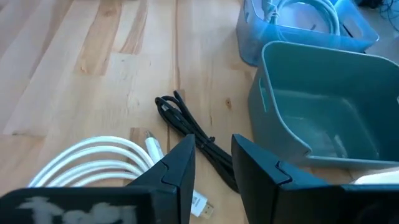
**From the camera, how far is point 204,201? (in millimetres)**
199 mm

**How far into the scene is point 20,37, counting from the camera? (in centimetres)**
29.2 cm

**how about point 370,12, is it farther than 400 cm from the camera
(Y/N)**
N

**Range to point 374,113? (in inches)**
11.7 in

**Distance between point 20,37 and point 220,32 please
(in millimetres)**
313 mm

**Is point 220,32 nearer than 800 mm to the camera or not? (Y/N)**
Y

